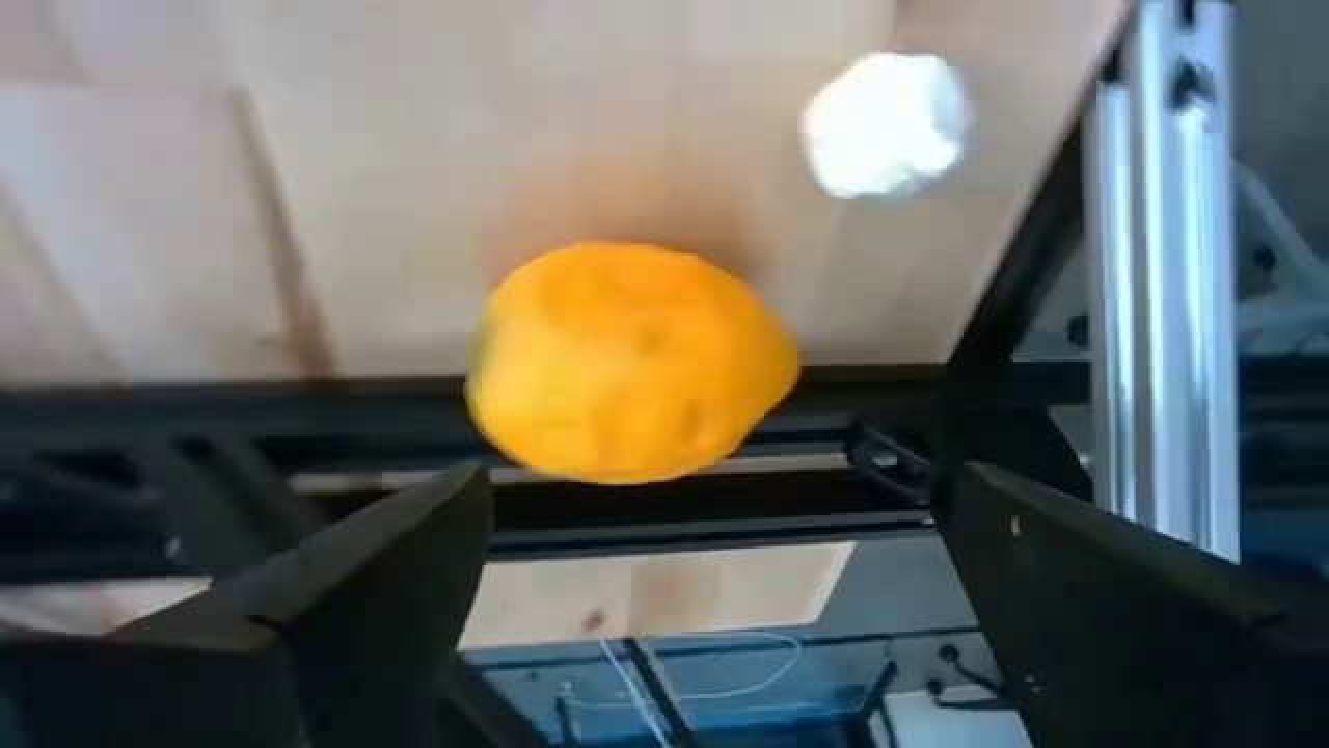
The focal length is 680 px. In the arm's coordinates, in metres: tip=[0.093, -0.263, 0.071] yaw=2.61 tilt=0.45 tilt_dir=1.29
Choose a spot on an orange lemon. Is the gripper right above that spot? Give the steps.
Orange lemon: pixel (630, 391)
Where the gripper would land: (689, 310)
Offset right in the image ≈ -0.014 m
Offset up in the image ≈ -0.009 m
Image right, in the arm's axes = (cos(yaw), sin(yaw)) = (cos(2.61), sin(2.61)) = (-0.862, 0.507)
Image up, in the arm's axes = (-sin(yaw), cos(yaw)) = (-0.507, -0.862)
Move = offset right · image right + offset up · image up = -0.014 · (-0.862, 0.507) + (-0.009) · (-0.507, -0.862) = (0.017, 0.001) m
Target = tip + move = (0.093, -0.263) + (0.017, 0.001) = (0.110, -0.262) m
Distance to move = √(0.017² + 0.001²) = 0.017 m
Lined up (within 0.02 m)? 0.017 < 0.02, so yes
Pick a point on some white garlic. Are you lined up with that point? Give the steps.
White garlic: pixel (887, 125)
Where the gripper would land: (689, 310)
Offset right in the image ≈ 0.042 m
Offset up in the image ≈ 0.032 m
Image right, in the arm's axes = (cos(yaw), sin(yaw)) = (cos(2.61), sin(2.61)) = (-0.862, 0.507)
Image up, in the arm's axes = (-sin(yaw), cos(yaw)) = (-0.507, -0.862)
Move = offset right · image right + offset up · image up = 0.042 · (-0.862, 0.507) + 0.032 · (-0.507, -0.862) = (-0.052, -0.006) m
Target = tip + move = (0.093, -0.263) + (-0.052, -0.006) = (0.041, -0.269) m
Distance to move = √((-0.052)² + (-0.006)²) = 0.052 m
Lined up (within 0.02 m)? 0.052 ≥ 0.02, so no
